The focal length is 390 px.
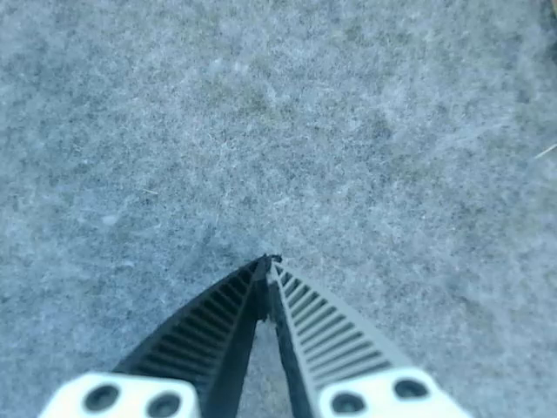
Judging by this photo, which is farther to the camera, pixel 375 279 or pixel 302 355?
pixel 375 279

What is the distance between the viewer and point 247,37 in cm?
14.4

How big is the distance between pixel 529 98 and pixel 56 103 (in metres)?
0.169

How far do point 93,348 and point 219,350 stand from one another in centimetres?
7.2

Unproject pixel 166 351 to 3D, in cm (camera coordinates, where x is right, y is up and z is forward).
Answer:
(-2.5, -3.1, 8.7)

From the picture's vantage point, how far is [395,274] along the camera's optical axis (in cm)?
13.1

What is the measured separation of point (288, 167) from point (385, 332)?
0.210 feet

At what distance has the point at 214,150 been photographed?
0.141 metres

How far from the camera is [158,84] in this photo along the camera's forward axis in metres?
0.146

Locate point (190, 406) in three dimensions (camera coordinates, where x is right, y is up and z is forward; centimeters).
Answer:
(-1.5, -3.4, 6.8)

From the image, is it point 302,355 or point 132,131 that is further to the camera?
point 132,131

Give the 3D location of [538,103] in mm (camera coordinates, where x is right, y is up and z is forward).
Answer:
(87, 36, 132)

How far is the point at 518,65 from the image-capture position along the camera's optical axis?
0.133 m

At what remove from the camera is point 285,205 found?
0.448 feet

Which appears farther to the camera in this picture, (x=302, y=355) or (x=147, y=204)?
(x=147, y=204)

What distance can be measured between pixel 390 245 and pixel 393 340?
31mm

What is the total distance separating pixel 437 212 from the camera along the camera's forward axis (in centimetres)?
13.1

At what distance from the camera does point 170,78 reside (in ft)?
0.479

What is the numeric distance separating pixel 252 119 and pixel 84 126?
63mm

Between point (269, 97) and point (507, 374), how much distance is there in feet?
0.395

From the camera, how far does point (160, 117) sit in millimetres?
145
